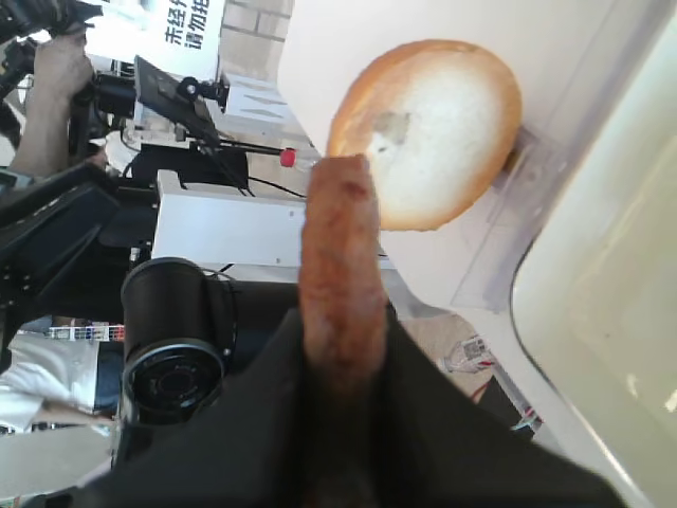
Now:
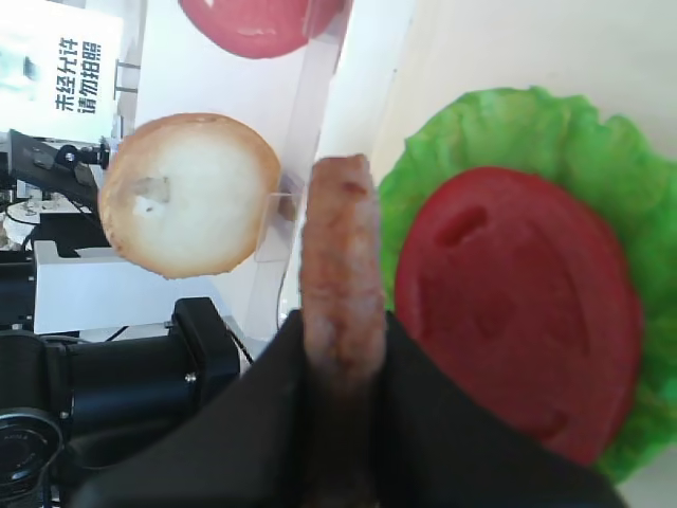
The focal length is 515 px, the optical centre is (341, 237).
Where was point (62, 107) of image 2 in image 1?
[171, 40]
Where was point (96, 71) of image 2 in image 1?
[206, 6]
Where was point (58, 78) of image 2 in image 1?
[170, 11]
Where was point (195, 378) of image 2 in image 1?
hidden
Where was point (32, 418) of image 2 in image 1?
[198, 350]
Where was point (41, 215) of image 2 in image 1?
[142, 144]
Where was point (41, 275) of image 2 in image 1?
[164, 204]
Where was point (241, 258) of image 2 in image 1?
[451, 217]
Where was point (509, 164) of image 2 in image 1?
out of view
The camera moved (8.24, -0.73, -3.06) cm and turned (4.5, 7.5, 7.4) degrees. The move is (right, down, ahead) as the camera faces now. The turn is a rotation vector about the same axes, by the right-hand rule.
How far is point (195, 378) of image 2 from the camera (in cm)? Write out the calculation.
Same point in image 1: hidden, so can't triangulate
Estimated depth ≈ 41.0 cm
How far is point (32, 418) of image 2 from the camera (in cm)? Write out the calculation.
Same point in image 1: (198, 350)
Lens distortion: small
Without the rotation = (198, 350) rotated by (-4.5, -7.5, -7.4) degrees = (138, 423)
Shift in x = 138 − 32 = 106 px
Pixels from centre = 138 − 341 = -203 px
Depth = (focal length × move right − pixels from centre × move ahead) ÷ shift = (515 × 8.24 − (-203) × (-3.06)) ÷ 106 = (4243.6 − 621.18) ÷ 106 = 3622.42 ÷ 106 = 34.2 cm
